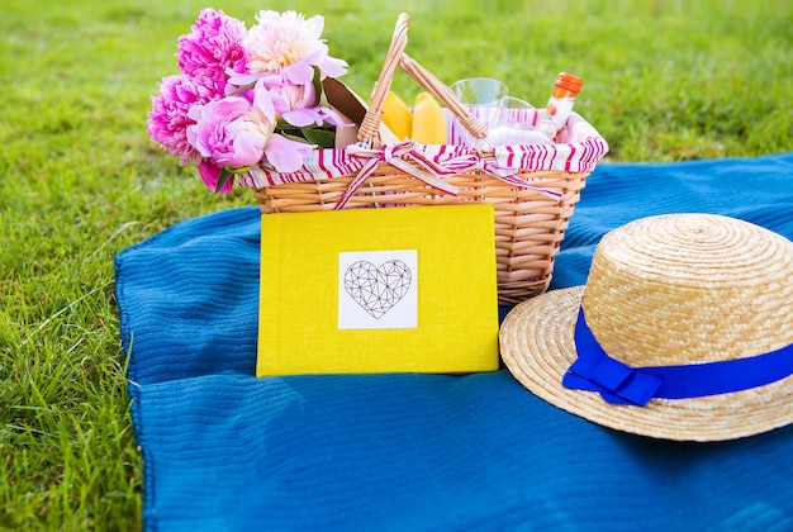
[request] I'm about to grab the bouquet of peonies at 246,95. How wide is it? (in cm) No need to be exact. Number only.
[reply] 21
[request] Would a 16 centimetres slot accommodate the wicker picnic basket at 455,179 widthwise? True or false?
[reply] False
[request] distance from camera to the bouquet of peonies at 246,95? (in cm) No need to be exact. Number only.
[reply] 134
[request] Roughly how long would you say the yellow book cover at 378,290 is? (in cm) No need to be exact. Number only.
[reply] 26
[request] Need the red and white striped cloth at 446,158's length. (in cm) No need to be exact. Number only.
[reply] 41
